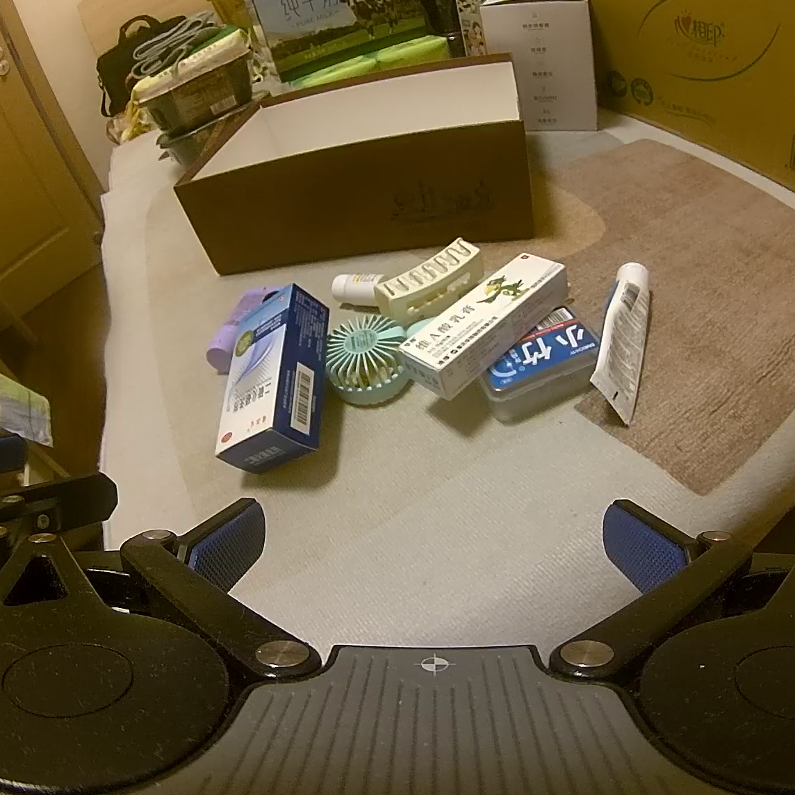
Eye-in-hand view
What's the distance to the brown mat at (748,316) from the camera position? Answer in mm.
354 millimeters.

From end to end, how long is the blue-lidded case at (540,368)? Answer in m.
0.087 meters.

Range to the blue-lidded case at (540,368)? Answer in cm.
32.6 centimeters.

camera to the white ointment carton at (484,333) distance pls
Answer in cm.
31.6 centimeters.

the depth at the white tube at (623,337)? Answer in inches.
13.4 inches.

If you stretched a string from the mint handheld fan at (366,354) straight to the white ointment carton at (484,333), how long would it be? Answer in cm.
9.0 centimeters.

